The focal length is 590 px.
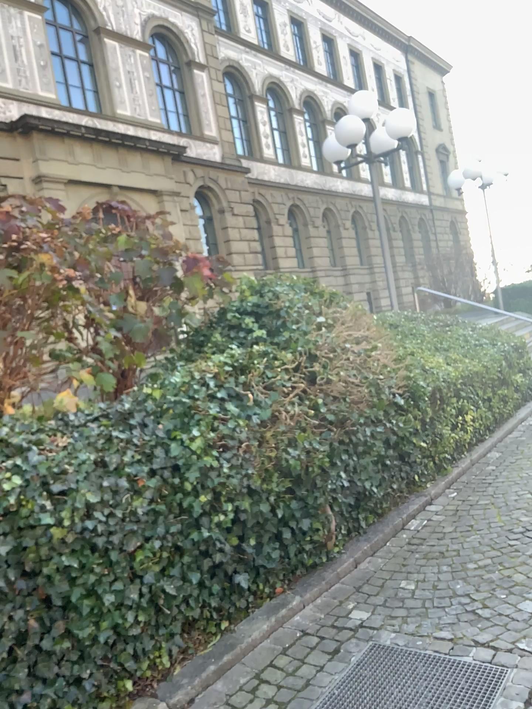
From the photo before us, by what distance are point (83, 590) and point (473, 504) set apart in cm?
310

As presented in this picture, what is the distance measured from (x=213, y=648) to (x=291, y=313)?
2.35 meters

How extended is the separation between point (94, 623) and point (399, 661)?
1347 mm

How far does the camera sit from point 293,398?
3.89m

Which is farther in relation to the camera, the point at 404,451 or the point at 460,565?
the point at 404,451

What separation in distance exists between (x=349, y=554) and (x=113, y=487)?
72.2 inches

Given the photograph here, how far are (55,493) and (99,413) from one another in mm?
577

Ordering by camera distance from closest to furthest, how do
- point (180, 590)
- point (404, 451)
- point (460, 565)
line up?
1. point (180, 590)
2. point (460, 565)
3. point (404, 451)

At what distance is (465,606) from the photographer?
120 inches

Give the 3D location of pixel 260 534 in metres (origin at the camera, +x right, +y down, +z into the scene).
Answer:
(-0.02, 1.08, 3.42)

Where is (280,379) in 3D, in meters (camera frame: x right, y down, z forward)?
(0.10, 0.21, 3.76)

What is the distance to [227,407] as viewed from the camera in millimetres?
3432

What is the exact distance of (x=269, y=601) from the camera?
10.8ft

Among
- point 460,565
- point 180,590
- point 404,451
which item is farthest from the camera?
point 404,451

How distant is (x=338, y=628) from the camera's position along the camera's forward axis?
3.01m

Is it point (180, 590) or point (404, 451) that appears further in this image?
point (404, 451)

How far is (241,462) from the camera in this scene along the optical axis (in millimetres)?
3314

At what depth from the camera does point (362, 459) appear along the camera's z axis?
4234 mm

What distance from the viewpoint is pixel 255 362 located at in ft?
12.2

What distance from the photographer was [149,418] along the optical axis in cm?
312

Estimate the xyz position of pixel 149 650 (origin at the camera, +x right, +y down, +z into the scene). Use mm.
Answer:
(-517, 1368, 2672)

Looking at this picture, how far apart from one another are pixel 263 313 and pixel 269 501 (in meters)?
1.58
